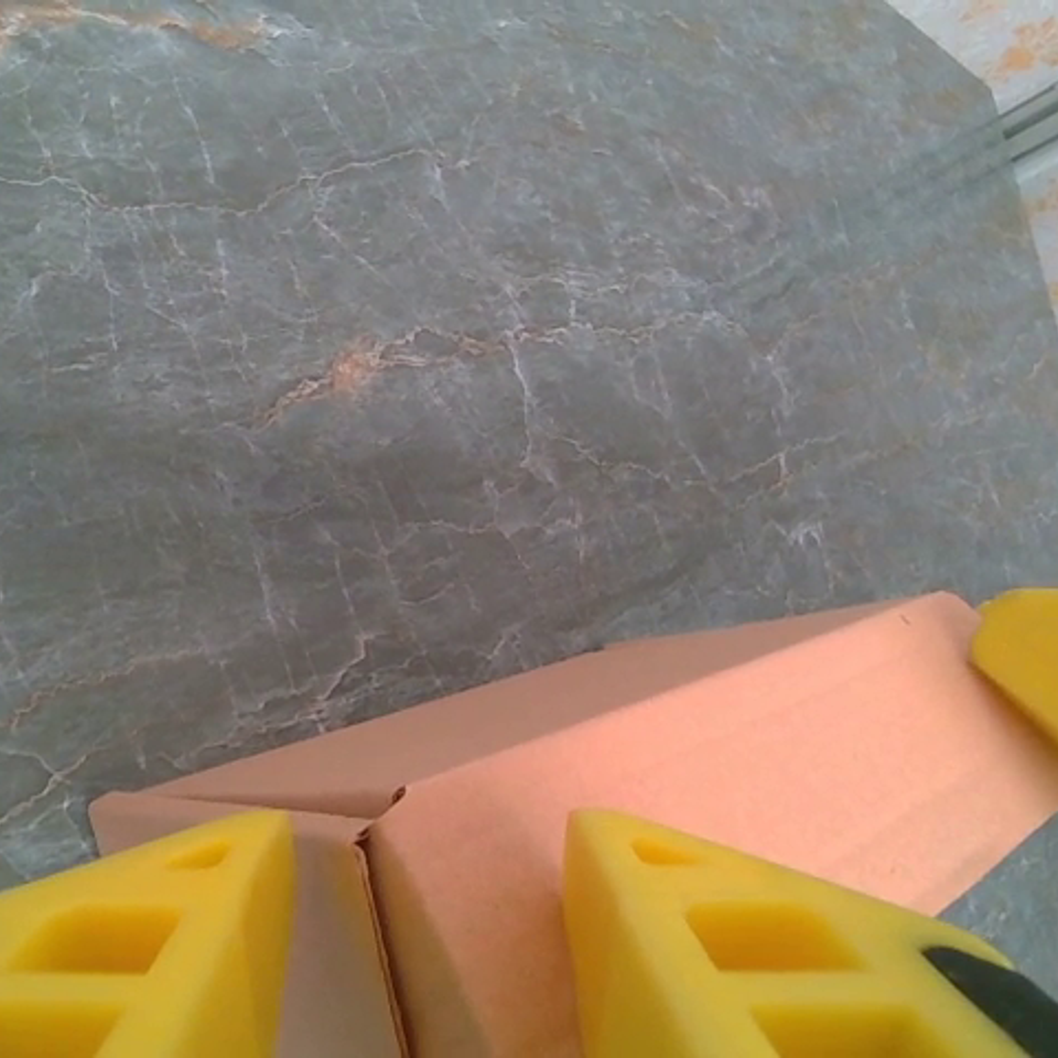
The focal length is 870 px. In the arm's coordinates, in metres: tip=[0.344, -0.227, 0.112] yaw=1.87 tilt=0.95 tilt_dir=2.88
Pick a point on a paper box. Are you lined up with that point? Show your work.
Paper box: at (834, 743)
Where the gripper would land if it went straight down: (425, 852)
Gap right in the picture ≈ 0.074 m
Gap up in the picture ≈ 0.014 m
Picture right, in the arm's axes = (cos(yaw), sin(yaw)) = (cos(1.87), sin(1.87)) = (-0.295, 0.956)
Picture up, in the arm's axes = (-sin(yaw), cos(yaw)) = (-0.956, -0.295)
Move = gap right * picture right + gap up * picture up = 0.074 * (-0.295, 0.956) + 0.014 * (-0.956, -0.295) = (-0.035, 0.067) m
Target = tip + move = (0.344, -0.227) + (-0.035, 0.067) = (0.309, -0.160) m
Length of the move = sqrt((-0.035)^2 + 0.067^2) = 0.076 m
Lined up (within 0.02 m)? 0.076 >= 0.02, so no
